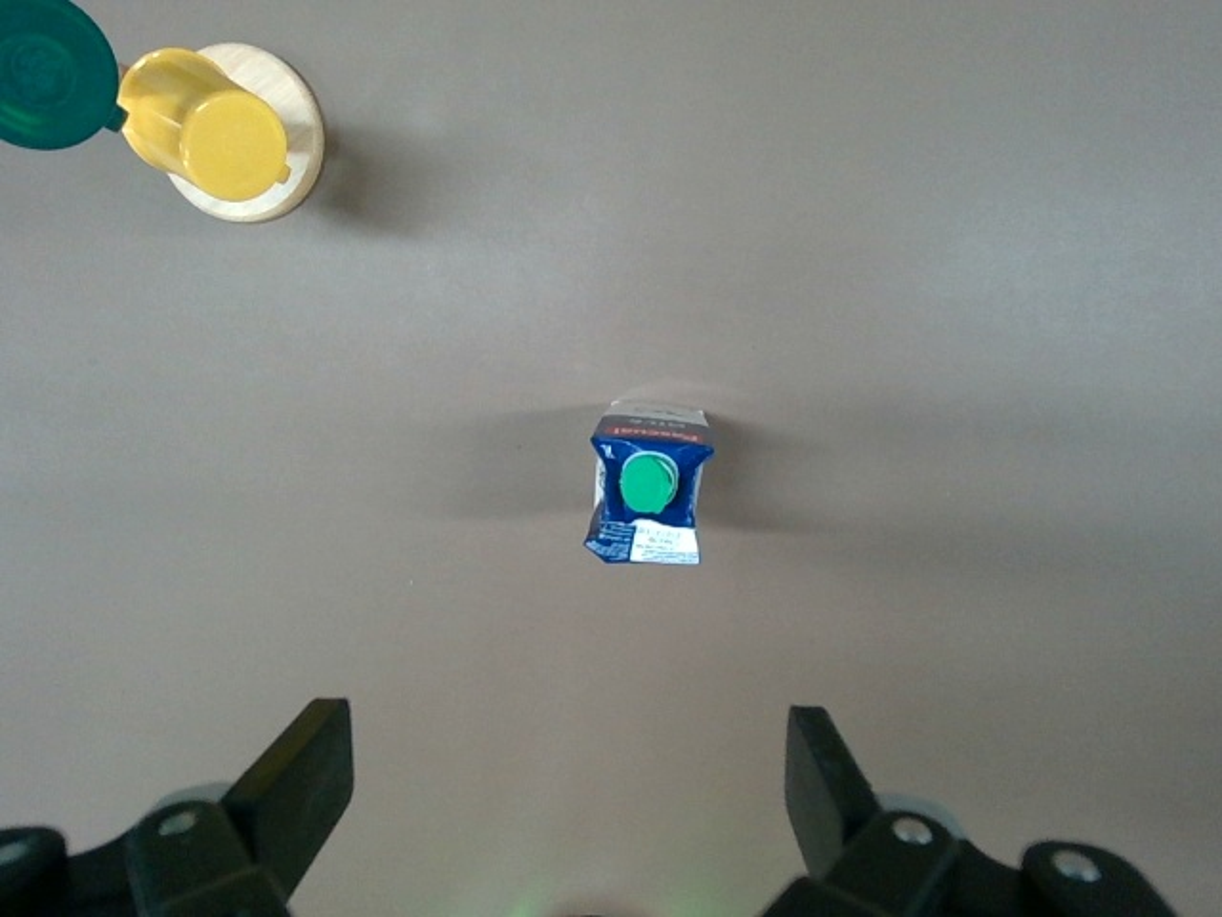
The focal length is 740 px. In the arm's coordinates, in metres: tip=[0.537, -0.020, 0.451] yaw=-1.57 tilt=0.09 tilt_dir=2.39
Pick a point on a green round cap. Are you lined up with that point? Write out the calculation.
Green round cap: at (652, 472)
Where the gripper would land: (626, 509)
Gap right in the picture: about 0.014 m
Gap up in the picture: about 0.021 m
Picture right, in the arm's axes = (cos(yaw), sin(yaw)) = (cos(-1.57), sin(-1.57)) = (0.001, -1.000)
Picture up, in the arm's axes = (-sin(yaw), cos(yaw)) = (1.000, 0.001)
Move = gap right * picture right + gap up * picture up = 0.014 * (0.001, -1.000) + 0.021 * (1.000, 0.001) = (0.021, -0.014) m
New position = tip + move = (0.537, -0.020) + (0.021, -0.014) = (0.558, -0.034) m
Length of the move = sqrt(0.021^2 + (-0.014)^2) = 0.025 m
Lined up (within 0.02 m)? 0.025 >= 0.02, so no
